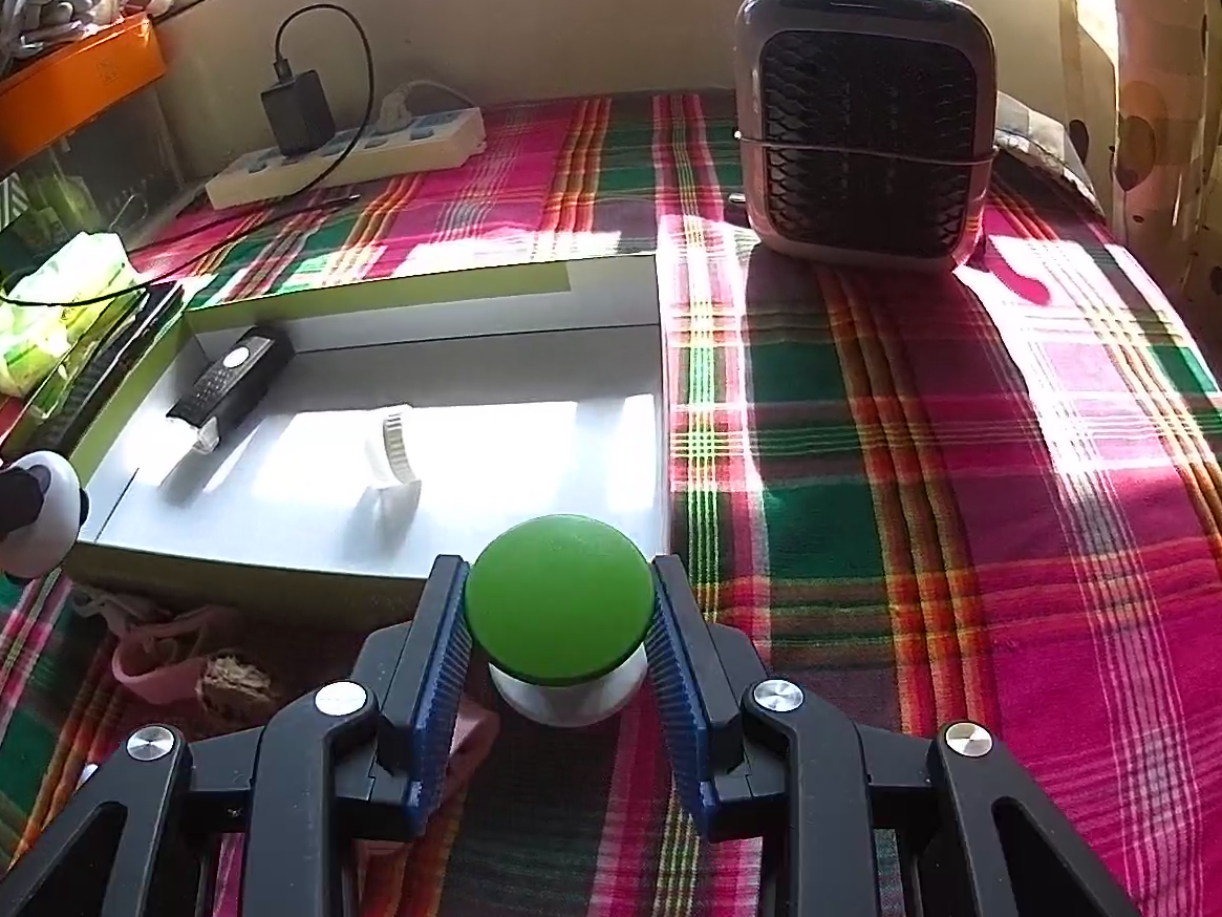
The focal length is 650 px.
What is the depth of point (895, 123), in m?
0.219
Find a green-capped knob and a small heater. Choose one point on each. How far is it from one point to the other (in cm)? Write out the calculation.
Green-capped knob: at (563, 591), depth ≈ 10.9 cm
Small heater: at (866, 89), depth ≈ 21.6 cm
Offset across the image ≈ 20.6 cm
Depth offset = 21.6 - 10.9 = 10.7 cm
Distance = sqrt(offset across the image^2 + depth offset^2) = sqrt(20.6^2 + 10.7^2) = 23.2 cm
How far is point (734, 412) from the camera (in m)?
0.229
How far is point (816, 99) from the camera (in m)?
0.229
